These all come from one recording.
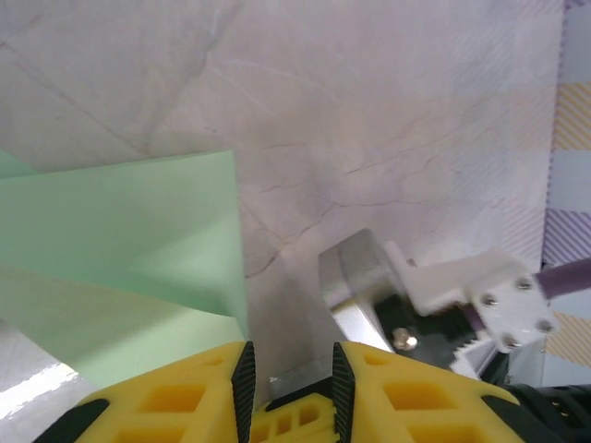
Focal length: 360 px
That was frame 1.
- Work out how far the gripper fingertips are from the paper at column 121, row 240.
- Around 6.6 cm, I'd say.
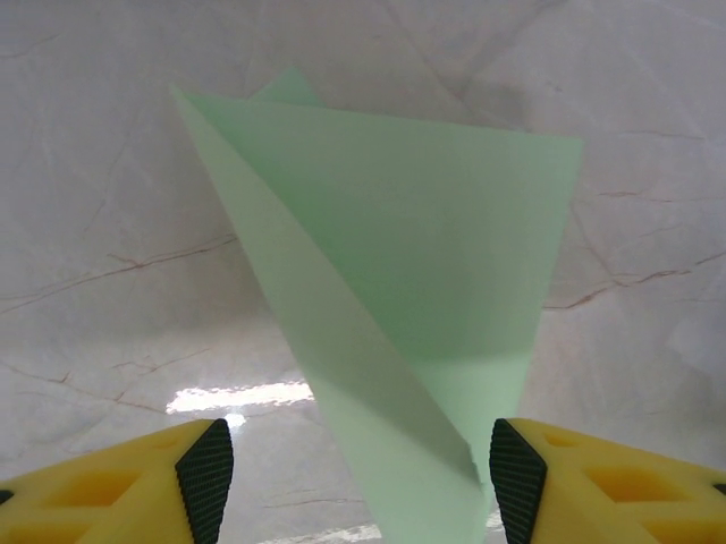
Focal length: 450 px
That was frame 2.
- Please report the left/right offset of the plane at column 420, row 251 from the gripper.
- Probably 1.7 cm to the right.
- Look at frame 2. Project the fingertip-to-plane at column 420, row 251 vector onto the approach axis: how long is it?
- 4.5 cm along the approach axis.
